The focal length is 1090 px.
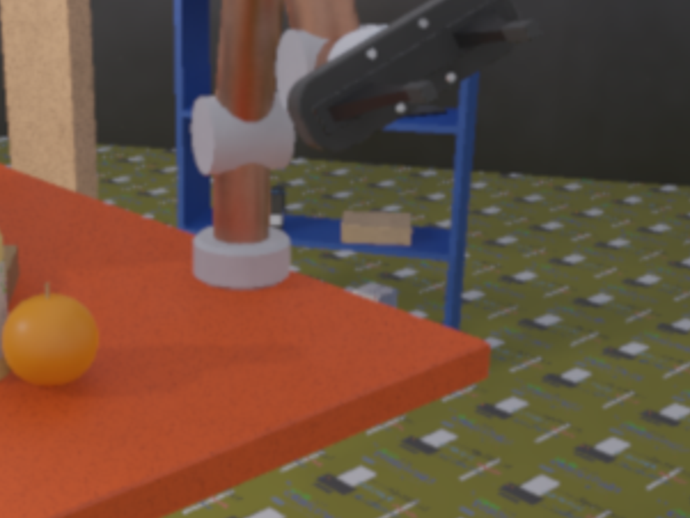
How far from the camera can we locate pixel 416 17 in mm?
634

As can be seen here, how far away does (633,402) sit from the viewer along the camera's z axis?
2.289m

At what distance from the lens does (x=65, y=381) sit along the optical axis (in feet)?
2.260

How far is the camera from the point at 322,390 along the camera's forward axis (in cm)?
71.3
